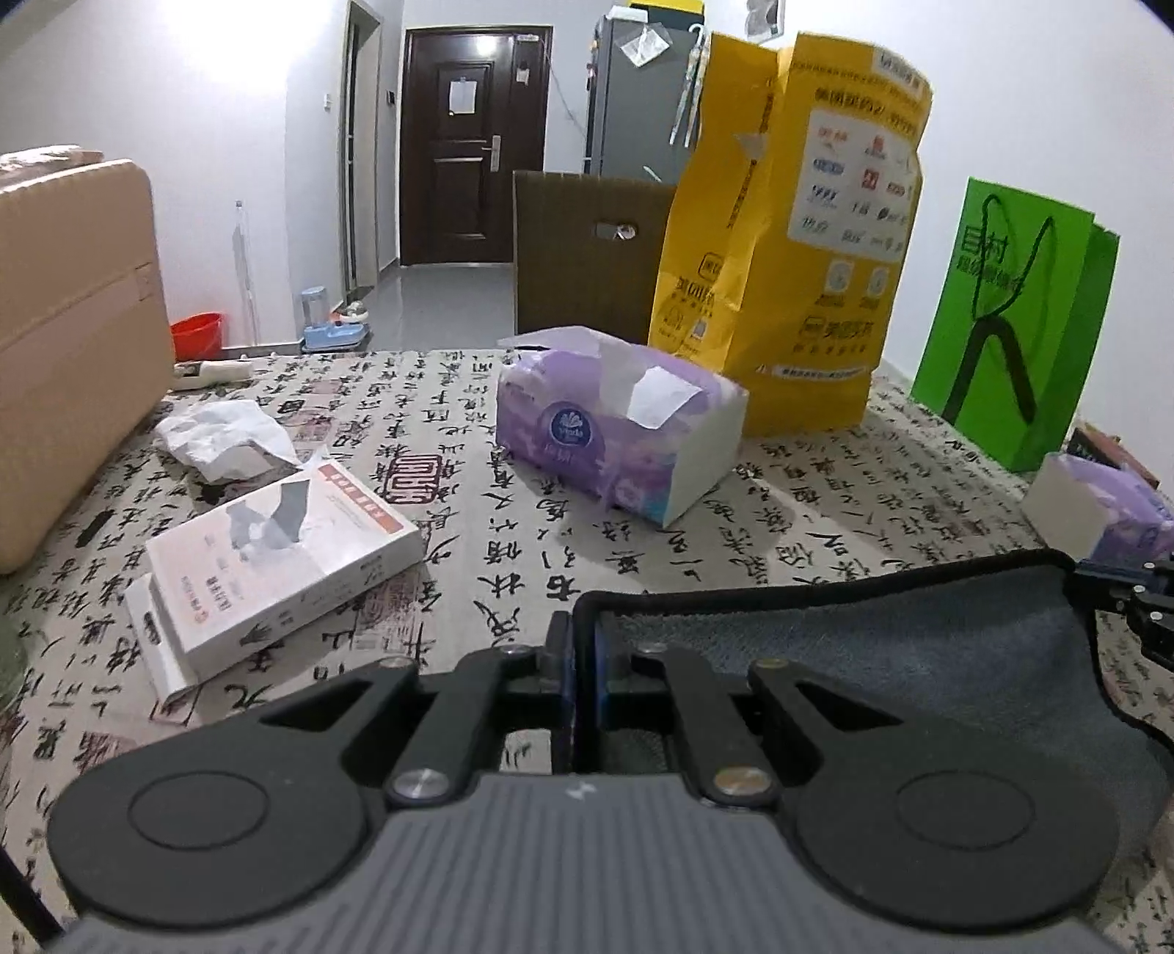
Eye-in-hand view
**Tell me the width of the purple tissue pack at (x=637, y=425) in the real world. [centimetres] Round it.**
9 centimetres.

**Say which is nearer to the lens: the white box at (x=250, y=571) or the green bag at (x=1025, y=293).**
The white box.

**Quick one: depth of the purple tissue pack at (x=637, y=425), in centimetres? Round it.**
27 centimetres.

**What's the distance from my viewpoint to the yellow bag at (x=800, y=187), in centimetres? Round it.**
28 centimetres.

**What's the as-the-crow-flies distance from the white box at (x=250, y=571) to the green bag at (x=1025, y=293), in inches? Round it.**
25 inches.

